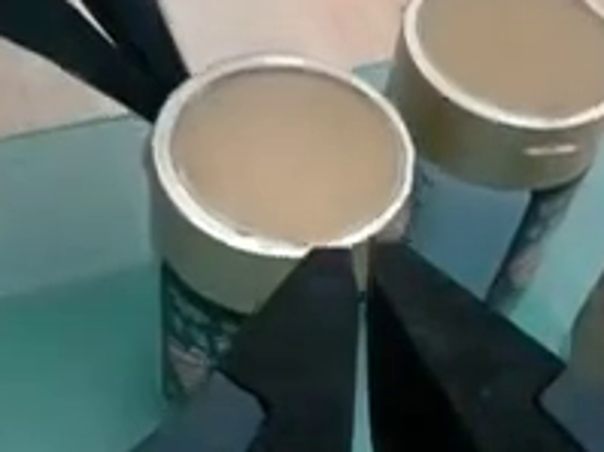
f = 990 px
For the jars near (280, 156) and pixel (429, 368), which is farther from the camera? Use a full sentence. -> Of the jars near (280, 156) and pixel (429, 368), the one sitting further away is the jars near (280, 156).
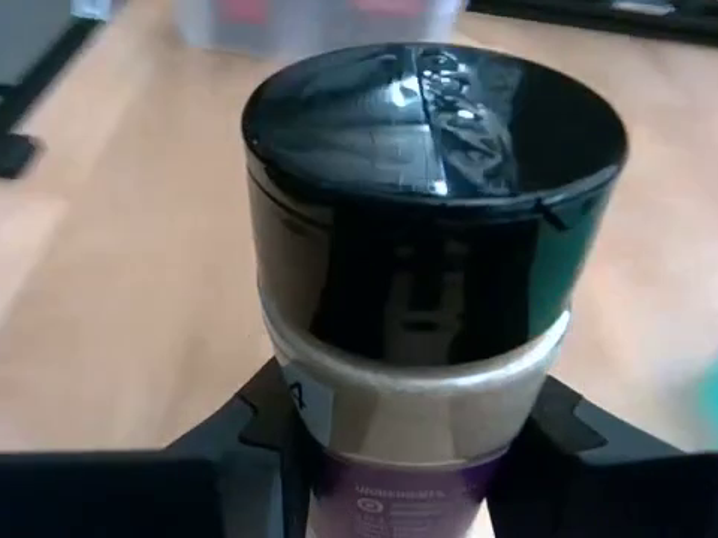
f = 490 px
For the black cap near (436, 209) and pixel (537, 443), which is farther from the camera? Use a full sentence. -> Of the black cap near (436, 209) and pixel (537, 443), the one sitting further away is pixel (537, 443).
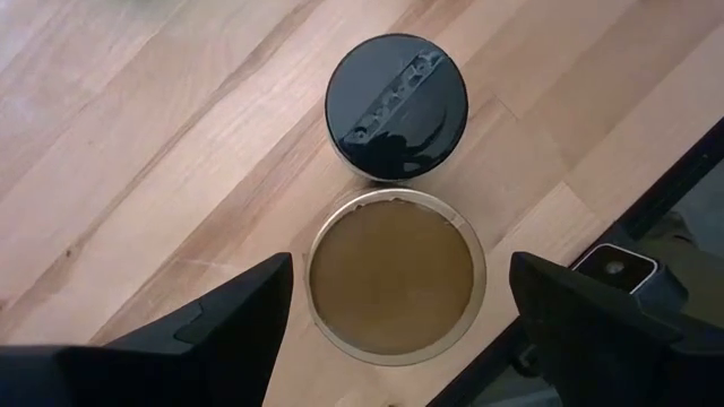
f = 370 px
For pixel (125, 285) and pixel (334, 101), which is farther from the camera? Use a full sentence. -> Of pixel (125, 285) and pixel (334, 101), the one sitting further away is pixel (125, 285).
